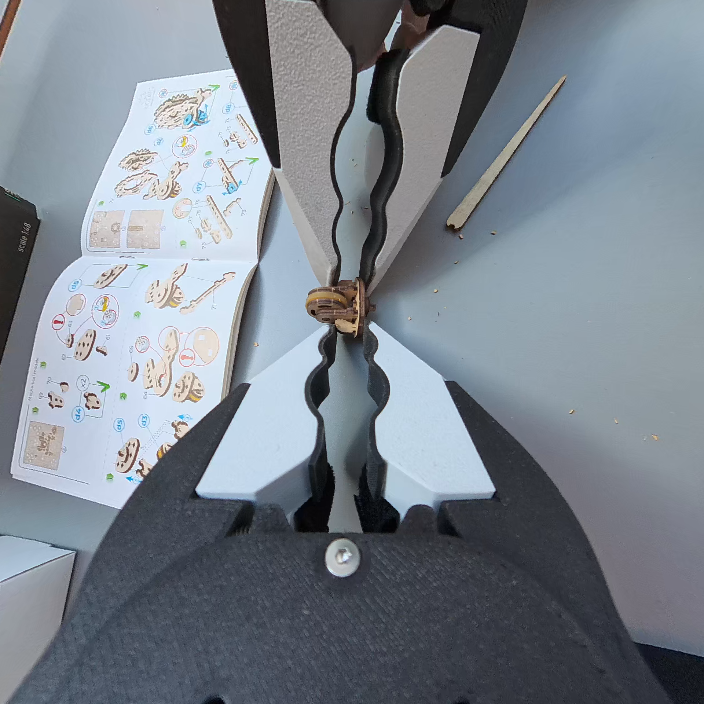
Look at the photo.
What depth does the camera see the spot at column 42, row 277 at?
~21.9 cm
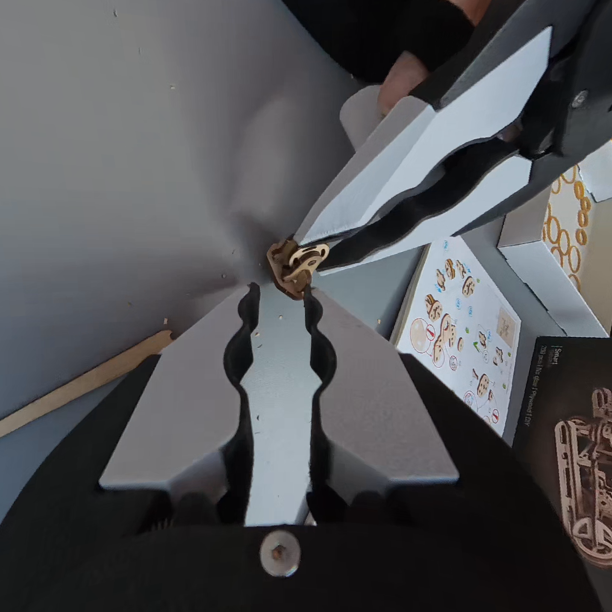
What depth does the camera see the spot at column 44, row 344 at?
~11.6 cm
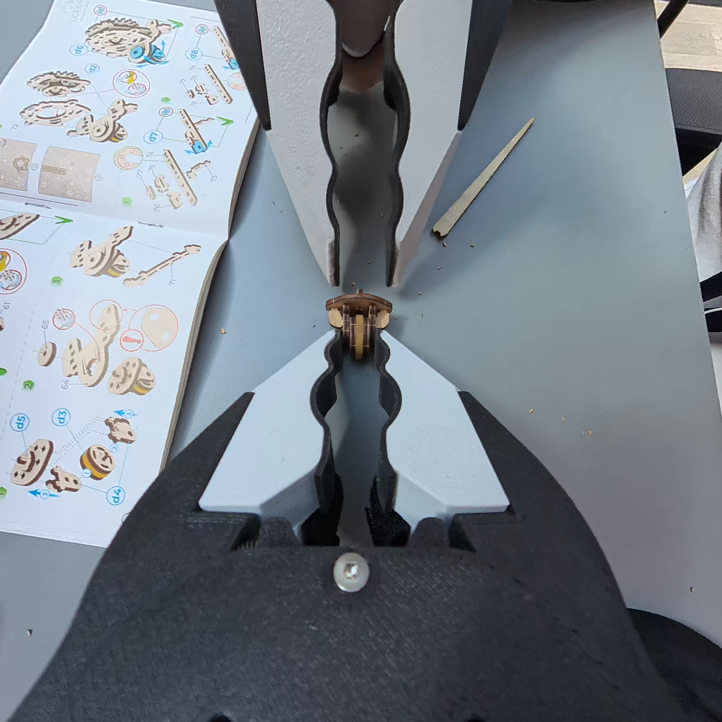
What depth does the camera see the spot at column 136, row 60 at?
~18.2 cm
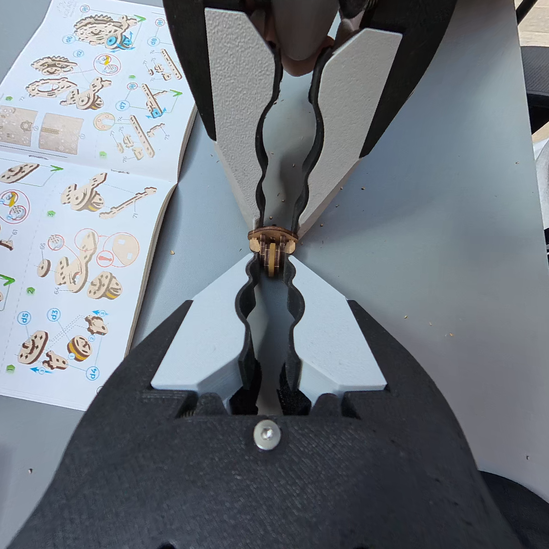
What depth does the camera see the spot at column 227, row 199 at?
~16.5 cm
